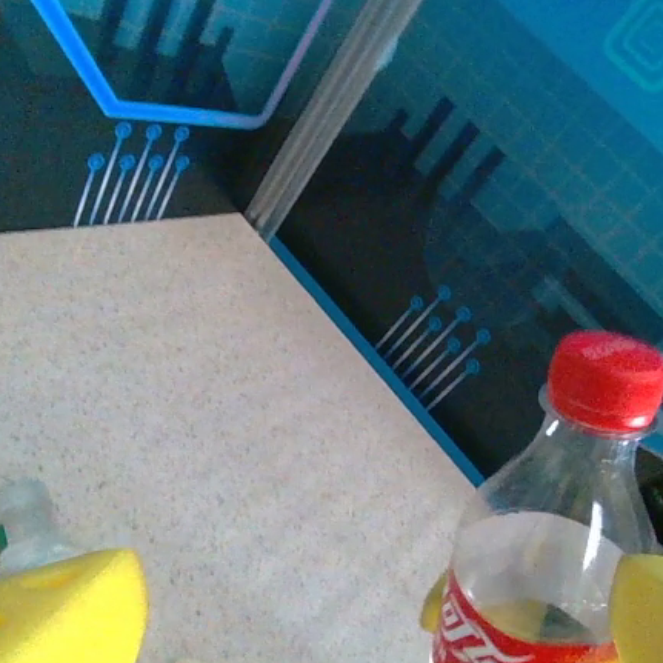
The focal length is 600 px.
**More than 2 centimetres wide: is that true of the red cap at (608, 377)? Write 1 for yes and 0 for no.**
1

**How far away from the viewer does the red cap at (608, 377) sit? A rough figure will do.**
In camera coordinates, the red cap at (608, 377) has a depth of 15 centimetres.

